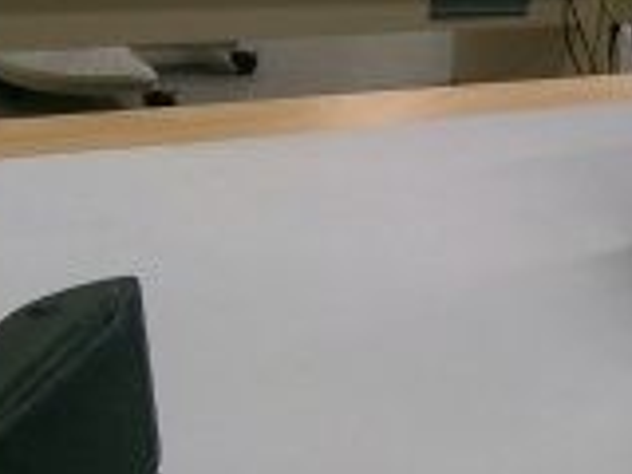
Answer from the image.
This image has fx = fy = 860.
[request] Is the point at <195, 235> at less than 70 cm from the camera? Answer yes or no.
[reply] Yes
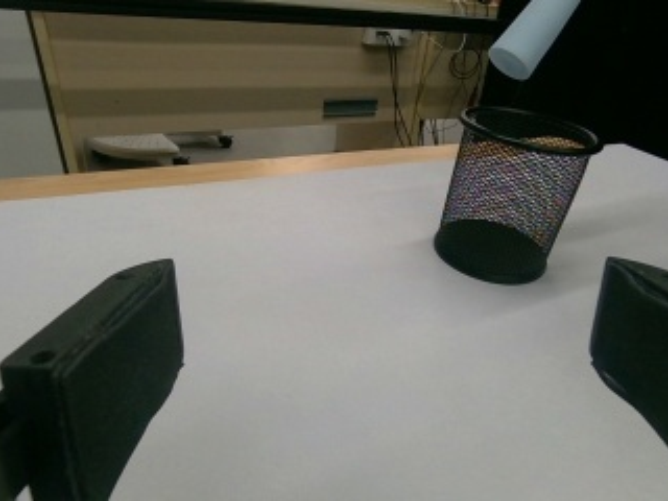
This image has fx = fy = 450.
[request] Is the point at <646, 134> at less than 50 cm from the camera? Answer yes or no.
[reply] No
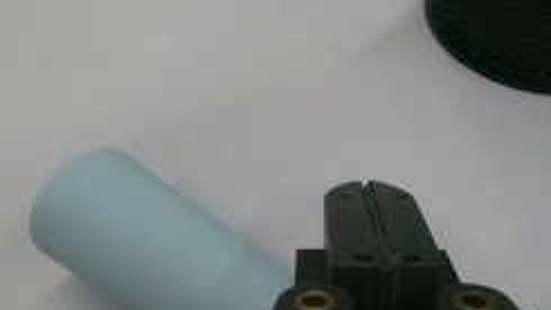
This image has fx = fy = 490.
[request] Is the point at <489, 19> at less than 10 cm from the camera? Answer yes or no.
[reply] No
